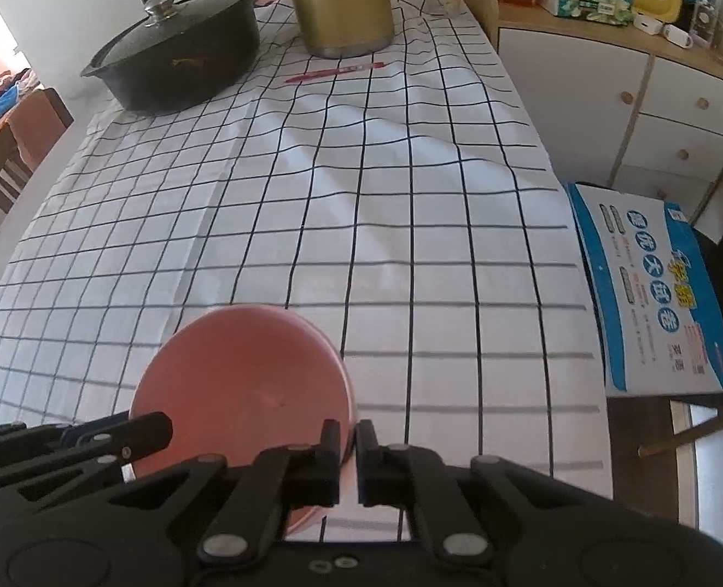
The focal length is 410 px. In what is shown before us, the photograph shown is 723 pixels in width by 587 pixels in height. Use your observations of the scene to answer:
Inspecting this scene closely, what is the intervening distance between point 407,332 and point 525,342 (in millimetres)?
85

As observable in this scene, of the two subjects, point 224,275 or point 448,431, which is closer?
point 448,431

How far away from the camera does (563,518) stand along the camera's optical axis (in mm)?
56

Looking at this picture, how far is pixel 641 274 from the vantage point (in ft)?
1.973

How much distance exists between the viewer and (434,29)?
0.548 meters

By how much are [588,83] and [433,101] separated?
1.258 ft

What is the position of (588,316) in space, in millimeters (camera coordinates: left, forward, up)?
(-171, 272, -13)

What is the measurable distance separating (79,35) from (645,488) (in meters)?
1.987

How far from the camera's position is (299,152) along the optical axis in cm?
40.8

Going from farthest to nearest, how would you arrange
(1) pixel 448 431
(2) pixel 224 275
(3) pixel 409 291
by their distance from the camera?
(2) pixel 224 275, (3) pixel 409 291, (1) pixel 448 431

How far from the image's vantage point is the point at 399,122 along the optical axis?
0.419m

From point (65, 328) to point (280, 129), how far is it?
323mm

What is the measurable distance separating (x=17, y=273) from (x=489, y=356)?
0.573 m

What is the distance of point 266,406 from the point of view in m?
0.184

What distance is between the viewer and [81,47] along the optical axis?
2.671 ft

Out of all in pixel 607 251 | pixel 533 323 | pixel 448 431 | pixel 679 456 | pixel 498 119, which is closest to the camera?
pixel 448 431

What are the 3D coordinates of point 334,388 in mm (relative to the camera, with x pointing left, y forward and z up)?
(11, 166, -40)

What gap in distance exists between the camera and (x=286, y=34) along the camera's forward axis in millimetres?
599

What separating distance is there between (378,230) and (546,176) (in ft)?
0.563

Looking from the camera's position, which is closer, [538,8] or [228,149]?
[228,149]

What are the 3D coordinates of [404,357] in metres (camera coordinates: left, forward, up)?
(-0.030, 0.277, -0.044)

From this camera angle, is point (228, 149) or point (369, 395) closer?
point (369, 395)

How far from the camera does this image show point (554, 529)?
2.11 inches
